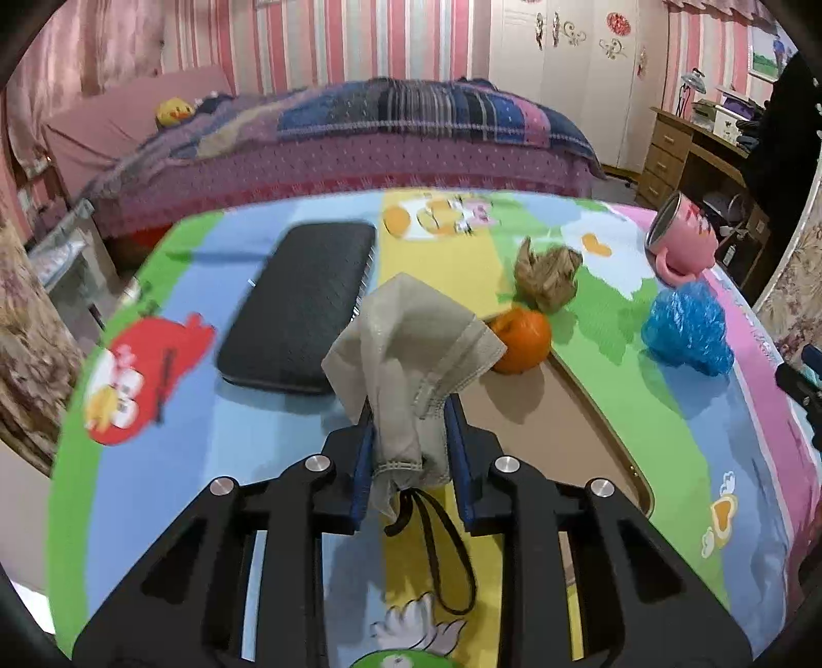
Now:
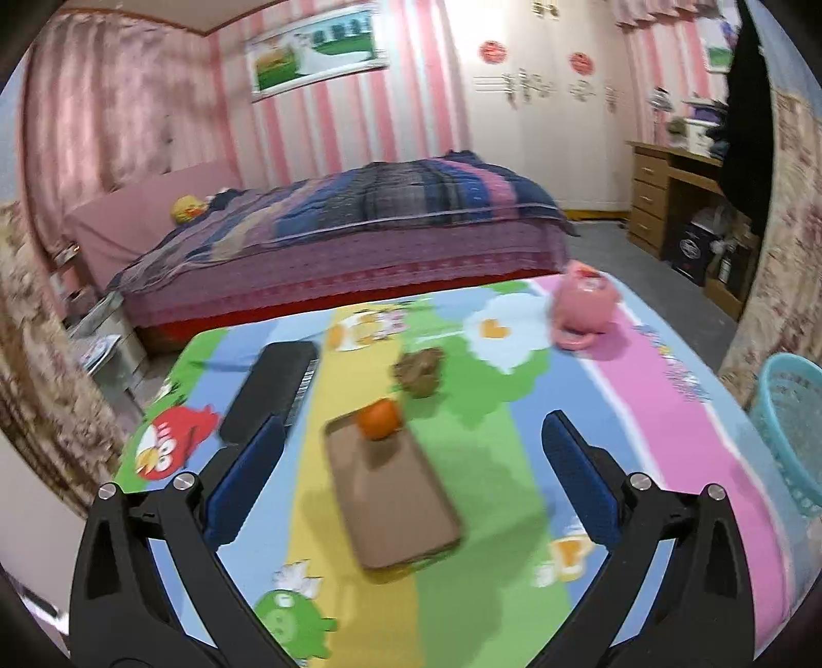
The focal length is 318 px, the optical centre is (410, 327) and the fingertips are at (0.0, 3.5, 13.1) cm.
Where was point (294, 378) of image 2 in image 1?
[348, 271]
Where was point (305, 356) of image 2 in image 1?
[362, 241]
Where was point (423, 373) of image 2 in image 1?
[566, 278]
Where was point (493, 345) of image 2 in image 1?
[602, 263]
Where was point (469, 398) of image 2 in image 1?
[601, 322]
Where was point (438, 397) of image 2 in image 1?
[565, 316]
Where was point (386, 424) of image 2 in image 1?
[544, 346]
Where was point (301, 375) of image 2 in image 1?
[359, 267]
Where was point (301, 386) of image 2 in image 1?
[363, 282]
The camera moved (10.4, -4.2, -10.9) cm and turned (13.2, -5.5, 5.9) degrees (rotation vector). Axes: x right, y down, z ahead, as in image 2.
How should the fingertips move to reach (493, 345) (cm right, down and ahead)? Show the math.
In image 1: (602, 263)
Lens distortion: too large to triangulate
Estimated depth ~ 35.2 cm
Right of the camera ~ 9.4 cm
Down from the camera ~ 2.0 cm
Offset = (right, down, depth) - fingertips = (9.4, 2.0, 35.2) - (0.0, 3.5, 13.1) = (9.4, -1.5, 22.1) cm
Between the fingers? no
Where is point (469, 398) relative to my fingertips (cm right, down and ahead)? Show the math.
In image 1: (601, 322)
Lens distortion: too large to triangulate
Estimated depth ~ 29.3 cm
Right of the camera ~ 5.5 cm
Down from the camera ~ 6.8 cm
Offset = (right, down, depth) - fingertips = (5.5, 6.8, 29.3) - (0.0, 3.5, 13.1) = (5.5, 3.3, 16.2) cm
Between the fingers? no
